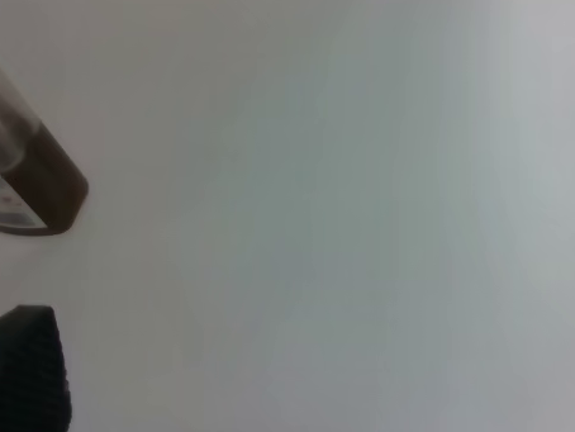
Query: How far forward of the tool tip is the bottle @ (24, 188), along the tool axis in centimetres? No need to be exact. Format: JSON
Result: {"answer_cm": 25}
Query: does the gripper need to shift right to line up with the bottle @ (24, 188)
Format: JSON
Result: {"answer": false}
